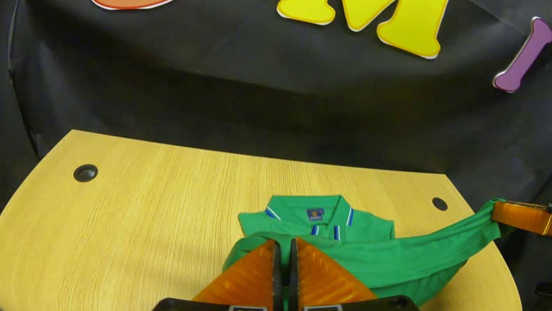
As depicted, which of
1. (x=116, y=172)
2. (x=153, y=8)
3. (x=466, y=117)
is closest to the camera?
(x=153, y=8)

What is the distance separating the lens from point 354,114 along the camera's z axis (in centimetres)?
46.6

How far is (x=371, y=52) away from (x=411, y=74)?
0.116 meters

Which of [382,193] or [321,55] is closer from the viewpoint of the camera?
[321,55]

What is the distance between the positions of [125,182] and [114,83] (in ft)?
0.825

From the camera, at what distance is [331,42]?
1.195ft

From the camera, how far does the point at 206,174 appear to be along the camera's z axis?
44.1 centimetres

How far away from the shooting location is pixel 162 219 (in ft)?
1.069

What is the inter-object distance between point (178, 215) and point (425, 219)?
53.1 centimetres

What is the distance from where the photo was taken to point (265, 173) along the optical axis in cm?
48.2

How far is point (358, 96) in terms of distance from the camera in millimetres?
436

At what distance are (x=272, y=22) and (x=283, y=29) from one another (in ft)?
0.088

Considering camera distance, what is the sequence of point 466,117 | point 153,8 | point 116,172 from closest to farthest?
point 153,8 < point 116,172 < point 466,117

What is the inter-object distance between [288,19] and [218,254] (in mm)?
464

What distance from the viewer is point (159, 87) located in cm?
40.3

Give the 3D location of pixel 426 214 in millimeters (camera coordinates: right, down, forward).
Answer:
(367, 166, 439)

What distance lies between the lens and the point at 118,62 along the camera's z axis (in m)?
0.348

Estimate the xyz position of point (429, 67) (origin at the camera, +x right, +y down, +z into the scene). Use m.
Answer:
(0.345, -0.227, 0.379)

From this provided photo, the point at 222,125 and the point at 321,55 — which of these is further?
the point at 222,125

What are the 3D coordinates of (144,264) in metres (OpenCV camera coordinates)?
(-0.195, 0.179, 0.248)

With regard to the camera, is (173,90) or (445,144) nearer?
(173,90)

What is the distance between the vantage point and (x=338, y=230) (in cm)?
36.4

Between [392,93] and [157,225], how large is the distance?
54.8 centimetres
